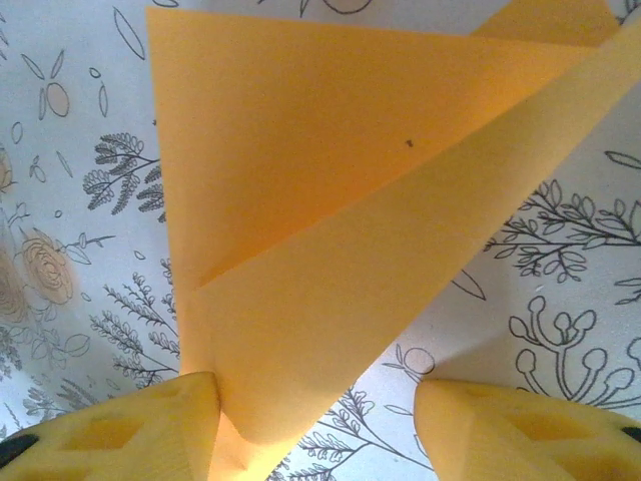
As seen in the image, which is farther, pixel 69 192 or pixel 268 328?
pixel 69 192

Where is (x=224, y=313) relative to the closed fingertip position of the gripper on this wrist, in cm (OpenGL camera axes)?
(-2.5, 1.8, -0.2)

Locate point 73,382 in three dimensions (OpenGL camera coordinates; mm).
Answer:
(-104, -59, -161)

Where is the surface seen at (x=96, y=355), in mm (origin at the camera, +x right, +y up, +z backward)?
(-85, -43, -146)

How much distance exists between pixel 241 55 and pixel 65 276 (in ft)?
0.353

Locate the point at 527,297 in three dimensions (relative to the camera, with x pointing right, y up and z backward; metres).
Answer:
(0.038, -0.011, -0.072)

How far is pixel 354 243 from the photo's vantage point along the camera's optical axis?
0.077 m

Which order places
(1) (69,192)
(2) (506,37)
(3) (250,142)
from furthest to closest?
(1) (69,192)
(3) (250,142)
(2) (506,37)

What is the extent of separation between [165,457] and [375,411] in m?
0.051

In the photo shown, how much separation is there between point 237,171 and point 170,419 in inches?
1.99

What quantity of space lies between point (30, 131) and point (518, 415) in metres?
0.149

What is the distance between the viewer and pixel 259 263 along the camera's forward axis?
8.7cm

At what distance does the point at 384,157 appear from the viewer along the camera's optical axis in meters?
0.072

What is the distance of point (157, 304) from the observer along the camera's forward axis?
0.392 ft

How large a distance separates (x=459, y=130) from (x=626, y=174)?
26 millimetres

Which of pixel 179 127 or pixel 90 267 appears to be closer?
pixel 179 127

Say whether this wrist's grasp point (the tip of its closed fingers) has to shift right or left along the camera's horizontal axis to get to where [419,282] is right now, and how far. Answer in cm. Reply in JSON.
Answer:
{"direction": "right", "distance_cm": 1.8}

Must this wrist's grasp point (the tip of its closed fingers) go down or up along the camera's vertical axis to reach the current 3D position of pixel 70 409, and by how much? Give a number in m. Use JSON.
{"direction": "down", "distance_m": 0.039}

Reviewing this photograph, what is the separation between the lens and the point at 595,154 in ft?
0.200

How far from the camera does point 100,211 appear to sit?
11.7 cm

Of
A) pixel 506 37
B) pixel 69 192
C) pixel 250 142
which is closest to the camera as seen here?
pixel 506 37

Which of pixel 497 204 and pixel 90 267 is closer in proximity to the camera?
pixel 497 204

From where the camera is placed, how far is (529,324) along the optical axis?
74 millimetres

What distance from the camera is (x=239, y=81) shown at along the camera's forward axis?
3.11 inches

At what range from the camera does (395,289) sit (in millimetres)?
79

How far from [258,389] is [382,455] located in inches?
1.44

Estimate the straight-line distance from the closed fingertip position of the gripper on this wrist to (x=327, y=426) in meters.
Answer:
0.019
